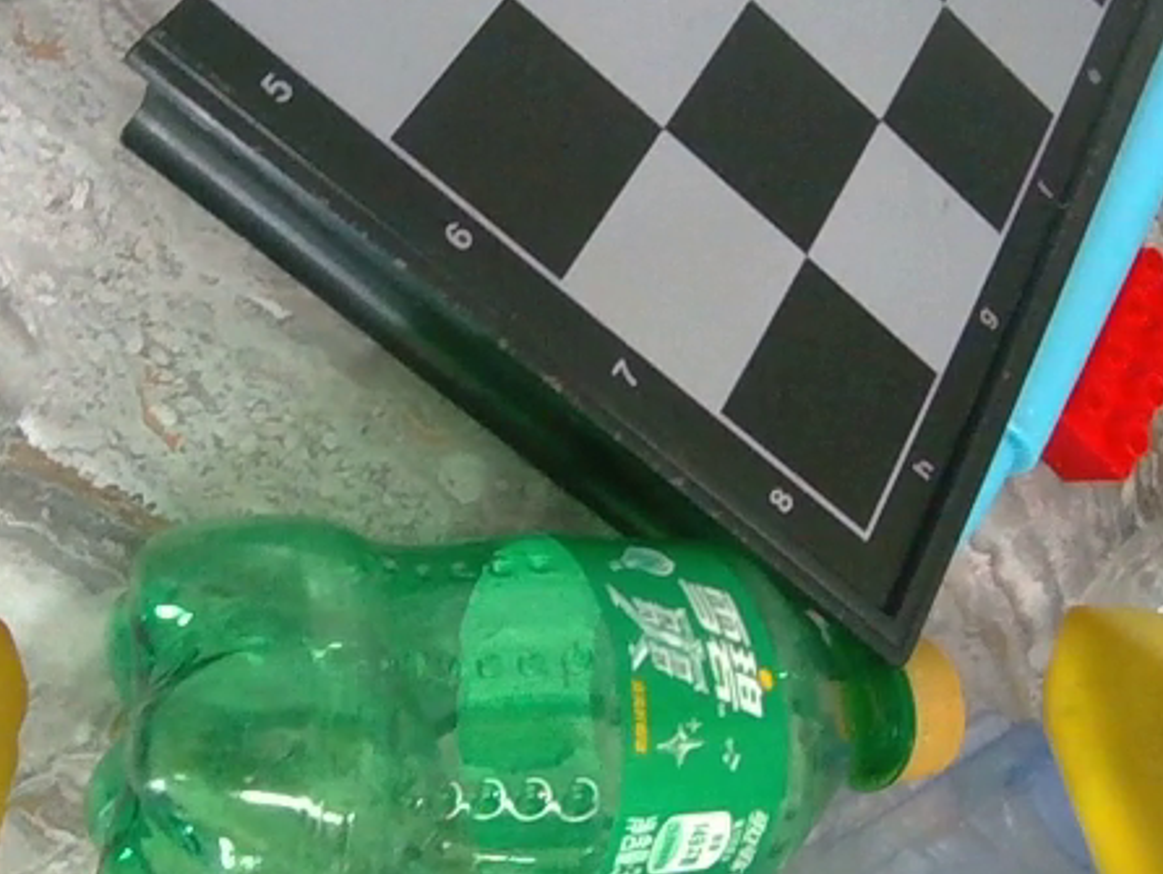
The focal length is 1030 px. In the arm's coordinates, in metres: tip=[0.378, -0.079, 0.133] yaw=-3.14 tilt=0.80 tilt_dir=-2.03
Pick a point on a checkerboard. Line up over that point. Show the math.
Checkerboard: at (684, 50)
Going straight down, the gripper lands at: (363, 630)
Offset right in the picture ~ 0.066 m
Offset up in the picture ~ 0.109 m
Picture right, in the arm's axes = (cos(yaw), sin(yaw)) = (cos(-3.14), sin(-3.14)) = (-1.000, -0.002)
Picture up, in the arm's axes = (-sin(yaw), cos(yaw)) = (0.002, -1.000)
Move = offset right * picture right + offset up * picture up = 0.066 * (-1.000, -0.002) + 0.109 * (0.002, -1.000) = (-0.066, -0.109) m
Goal = tip + move = (0.378, -0.079) + (-0.066, -0.109) = (0.312, -0.188) m
Length of the move = sqrt((-0.066)**2 + (-0.109)**2) = 0.127 m
Lined up to begin with (within 0.02 m)? 0.127 >= 0.02, so no
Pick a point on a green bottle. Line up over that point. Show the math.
Green bottle: at (528, 721)
Going straight down, the gripper lands at: (363, 630)
Offset right in the picture ~ 0.025 m
Offset up in the picture ~ -0.013 m
Picture right, in the arm's axes = (cos(yaw), sin(yaw)) = (cos(-3.14), sin(-3.14)) = (-1.000, -0.002)
Picture up, in the arm's axes = (-sin(yaw), cos(yaw)) = (0.002, -1.000)
Move = offset right * picture right + offset up * picture up = 0.025 * (-1.000, -0.002) + (-0.013) * (0.002, -1.000) = (-0.025, 0.013) m
Goal = tip + move = (0.378, -0.079) + (-0.025, 0.013) = (0.353, -0.066) m
Length of the move = sqrt((-0.025)**2 + 0.013**2) = 0.028 m
Lined up to begin with (within 0.02 m)? 0.028 >= 0.02, so no
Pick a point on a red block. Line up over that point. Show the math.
Red block: at (1101, 439)
Going straight down, the gripper lands at: (363, 630)
Offset right in the picture ~ 0.204 m
Offset up in the picture ~ 0.039 m
Picture right, in the arm's axes = (cos(yaw), sin(yaw)) = (cos(-3.14), sin(-3.14)) = (-1.000, -0.002)
Picture up, in the arm's axes = (-sin(yaw), cos(yaw)) = (0.002, -1.000)
Move = offset right * picture right + offset up * picture up = 0.204 * (-1.000, -0.002) + 0.039 * (0.002, -1.000) = (-0.204, -0.039) m
Goal = tip + move = (0.378, -0.079) + (-0.204, -0.039) = (0.174, -0.118) m
Length of the move = sqrt((-0.204)**2 + (-0.039)**2) = 0.208 m
Lined up to begin with (within 0.02 m)? 0.208 >= 0.02, so no
